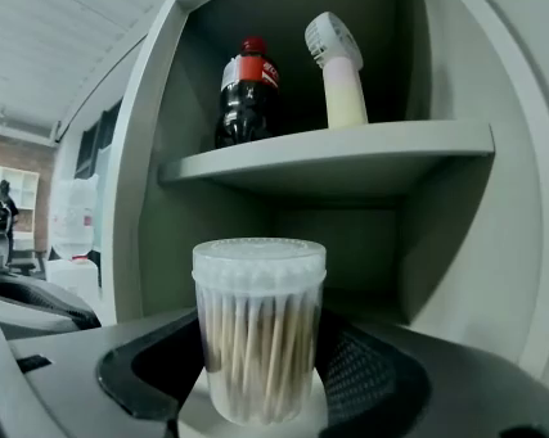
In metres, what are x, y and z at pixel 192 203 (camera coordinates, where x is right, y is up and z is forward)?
(-0.109, 0.020, 0.243)

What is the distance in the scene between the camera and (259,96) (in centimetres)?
15.9

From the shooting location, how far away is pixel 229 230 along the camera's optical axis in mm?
324

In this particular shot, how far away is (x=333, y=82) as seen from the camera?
0.432 ft

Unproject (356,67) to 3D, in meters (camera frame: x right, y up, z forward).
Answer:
(0.073, 0.130, 0.135)

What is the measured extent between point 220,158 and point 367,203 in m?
0.371

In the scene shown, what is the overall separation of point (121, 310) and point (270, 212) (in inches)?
15.13

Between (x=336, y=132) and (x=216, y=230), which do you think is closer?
(x=336, y=132)

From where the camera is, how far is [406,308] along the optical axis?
10.82 inches

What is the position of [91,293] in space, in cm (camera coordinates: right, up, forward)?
(-104.1, -44.5, 81.7)

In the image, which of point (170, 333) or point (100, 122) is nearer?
point (170, 333)

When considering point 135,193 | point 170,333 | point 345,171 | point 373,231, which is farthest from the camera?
point 373,231

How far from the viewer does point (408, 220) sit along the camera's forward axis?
1.015 feet

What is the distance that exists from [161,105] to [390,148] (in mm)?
234

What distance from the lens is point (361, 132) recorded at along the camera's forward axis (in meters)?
0.114

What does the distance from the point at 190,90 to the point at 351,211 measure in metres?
0.407

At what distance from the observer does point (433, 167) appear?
0.168 metres

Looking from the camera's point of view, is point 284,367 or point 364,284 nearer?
point 284,367

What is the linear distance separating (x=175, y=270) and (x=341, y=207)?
384mm

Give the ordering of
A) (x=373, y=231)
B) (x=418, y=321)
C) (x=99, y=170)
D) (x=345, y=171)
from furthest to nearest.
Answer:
1. (x=99, y=170)
2. (x=373, y=231)
3. (x=418, y=321)
4. (x=345, y=171)

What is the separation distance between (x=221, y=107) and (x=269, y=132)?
58 millimetres

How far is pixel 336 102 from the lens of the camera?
13.0 centimetres

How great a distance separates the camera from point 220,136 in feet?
0.545
